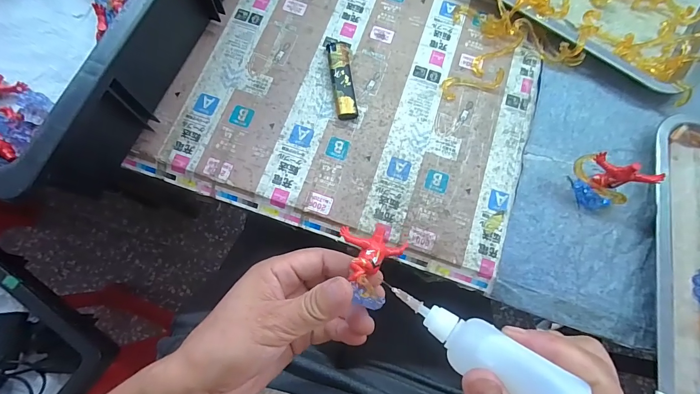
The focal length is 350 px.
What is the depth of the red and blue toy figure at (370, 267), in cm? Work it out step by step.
Edges: (378, 224), (377, 309)
Actual size ≈ 5.8 cm
Apparent size = √((378 - 377)² + (309 - 224)²) = 85 px
Distance from the camera = focal length · actual size / apparent size = 350 · 5.8 / 85 = 23.9 cm
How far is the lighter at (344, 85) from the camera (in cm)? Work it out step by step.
Edges: (337, 42), (349, 120)
Actual size ≈ 7.6 cm
Apparent size = √((349 - 337)² + (120 - 42)²) = 79 px
Distance from the camera = focal length · actual size / apparent size = 350 · 7.6 / 79 = 33.7 cm
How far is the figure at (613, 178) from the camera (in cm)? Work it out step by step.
Edges: (575, 198), (665, 174)
Actual size ≈ 8.0 cm
Apparent size = √((665 - 575)² + (198 - 174)²) = 93 px
Distance from the camera = focal length · actual size / apparent size = 350 · 8.0 / 93 = 30.1 cm
